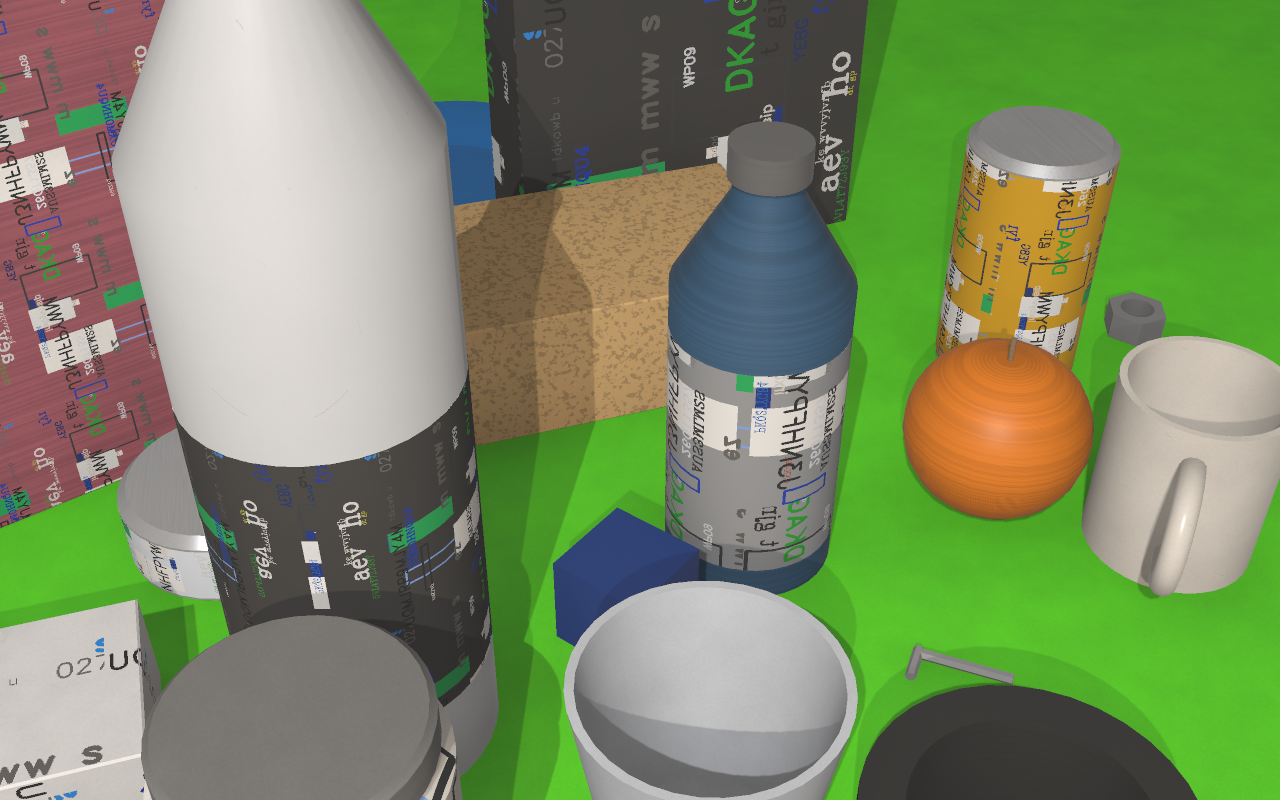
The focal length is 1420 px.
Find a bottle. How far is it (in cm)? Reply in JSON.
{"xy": [758, 370], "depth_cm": 49.9}
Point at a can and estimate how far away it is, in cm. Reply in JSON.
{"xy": [1028, 229], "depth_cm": 61.6}
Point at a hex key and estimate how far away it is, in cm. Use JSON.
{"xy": [954, 664], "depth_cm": 53.6}
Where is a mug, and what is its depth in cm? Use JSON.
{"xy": [1185, 464], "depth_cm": 52.8}
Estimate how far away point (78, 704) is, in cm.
47.1
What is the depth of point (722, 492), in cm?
53.7
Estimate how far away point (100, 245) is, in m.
0.564
